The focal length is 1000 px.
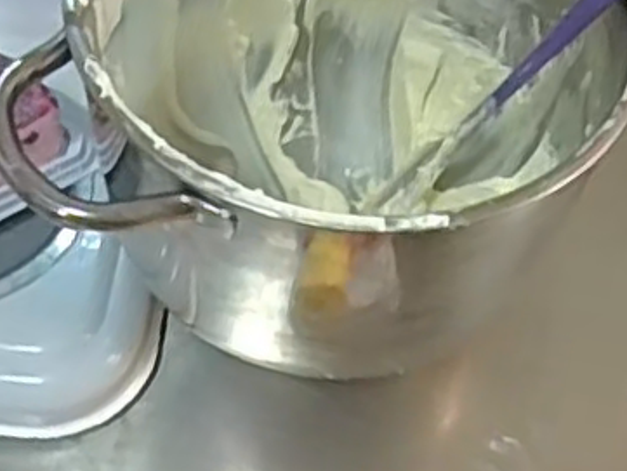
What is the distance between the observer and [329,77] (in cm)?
58.5

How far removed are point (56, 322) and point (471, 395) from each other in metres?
0.256

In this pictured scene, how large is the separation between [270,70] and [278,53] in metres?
0.012

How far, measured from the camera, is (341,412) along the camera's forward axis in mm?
626

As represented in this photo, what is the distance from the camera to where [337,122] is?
1.944 feet

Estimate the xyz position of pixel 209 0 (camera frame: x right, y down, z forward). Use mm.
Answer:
(-56, -126, 526)

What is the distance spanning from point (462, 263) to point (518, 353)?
0.184m

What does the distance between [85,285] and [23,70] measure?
15.9 cm

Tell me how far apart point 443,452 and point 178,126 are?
256mm

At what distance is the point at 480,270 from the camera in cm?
44.7

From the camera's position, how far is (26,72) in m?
0.376

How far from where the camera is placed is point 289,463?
24.54 inches

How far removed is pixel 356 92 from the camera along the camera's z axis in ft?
1.921

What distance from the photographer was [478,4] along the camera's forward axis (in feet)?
1.704

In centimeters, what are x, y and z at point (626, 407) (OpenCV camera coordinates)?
(16.9, 9.2, 55.1)

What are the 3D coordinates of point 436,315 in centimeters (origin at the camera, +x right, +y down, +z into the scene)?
(5.6, 3.6, 45.8)

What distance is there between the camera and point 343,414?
62.5 cm
